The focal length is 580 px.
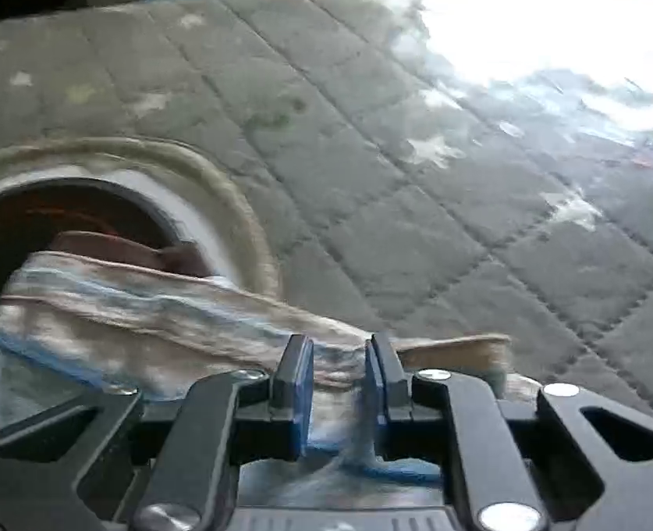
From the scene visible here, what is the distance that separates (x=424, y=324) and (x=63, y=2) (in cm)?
259.1

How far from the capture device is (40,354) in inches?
7.38

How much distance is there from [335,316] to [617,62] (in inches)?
8.91

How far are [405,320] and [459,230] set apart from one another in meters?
0.049

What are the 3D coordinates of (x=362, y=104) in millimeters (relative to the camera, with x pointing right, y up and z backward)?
(19, 84, -294)

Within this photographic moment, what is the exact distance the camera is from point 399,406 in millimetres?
97

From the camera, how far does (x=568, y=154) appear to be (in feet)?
0.811

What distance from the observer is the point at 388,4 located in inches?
14.54

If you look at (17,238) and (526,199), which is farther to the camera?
(17,238)

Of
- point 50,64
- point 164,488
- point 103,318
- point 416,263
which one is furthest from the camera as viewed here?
point 50,64

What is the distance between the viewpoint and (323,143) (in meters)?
0.278

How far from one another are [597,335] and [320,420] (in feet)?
0.350

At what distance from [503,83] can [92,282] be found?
0.227 m

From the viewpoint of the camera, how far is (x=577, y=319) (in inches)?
7.58

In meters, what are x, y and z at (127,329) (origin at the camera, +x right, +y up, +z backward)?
(-0.067, -0.022, -0.186)

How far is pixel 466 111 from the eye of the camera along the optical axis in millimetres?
278

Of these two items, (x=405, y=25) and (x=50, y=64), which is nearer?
(x=405, y=25)

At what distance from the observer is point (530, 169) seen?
24.5 centimetres

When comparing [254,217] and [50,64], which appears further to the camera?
[50,64]

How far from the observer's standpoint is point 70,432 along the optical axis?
80mm

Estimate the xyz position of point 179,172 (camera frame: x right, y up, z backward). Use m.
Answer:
(-0.075, 0.046, -0.285)

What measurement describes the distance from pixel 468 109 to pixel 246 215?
0.405 ft

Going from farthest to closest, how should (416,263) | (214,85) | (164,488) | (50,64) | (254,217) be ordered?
(50,64), (214,85), (254,217), (416,263), (164,488)
